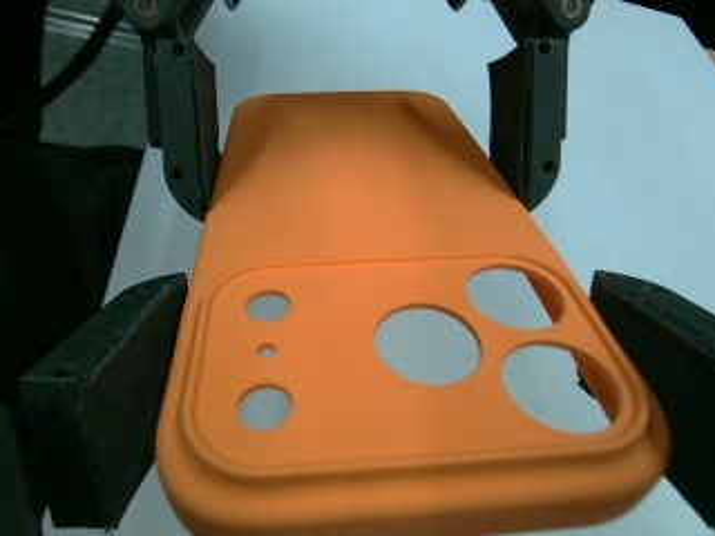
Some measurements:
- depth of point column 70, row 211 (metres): 0.301
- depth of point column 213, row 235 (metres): 0.102
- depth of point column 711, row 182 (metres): 0.370
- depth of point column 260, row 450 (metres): 0.057
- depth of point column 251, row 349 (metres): 0.069
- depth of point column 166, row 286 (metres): 0.088
